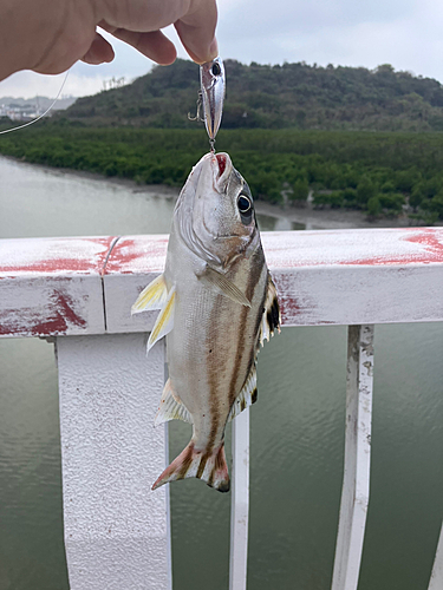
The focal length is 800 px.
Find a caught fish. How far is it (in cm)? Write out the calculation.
Pixel: (210, 315)
Edges: (203, 480), (220, 155)
Span in pixels = sqrt((220 - 203)^2 + (480 - 155)^2) = 325 px
Physical span: about 19.3 cm
Depth = focal length * physical span / span in pixels = 800 * 19.3 / 325 = 47.5 cm
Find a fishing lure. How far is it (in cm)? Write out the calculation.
Pixel: (210, 97)
Edges: (210, 150), (213, 59)
Span in pixels = sqrt((213 - 210)^2 + (150 - 59)^2) = 91 px
Physical span: about 5.7 cm
Depth = focal length * physical span / span in pixels = 800 * 5.7 / 91 = 50.1 cm
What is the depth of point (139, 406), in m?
0.655
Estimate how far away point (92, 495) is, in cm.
66.3
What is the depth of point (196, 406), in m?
0.488
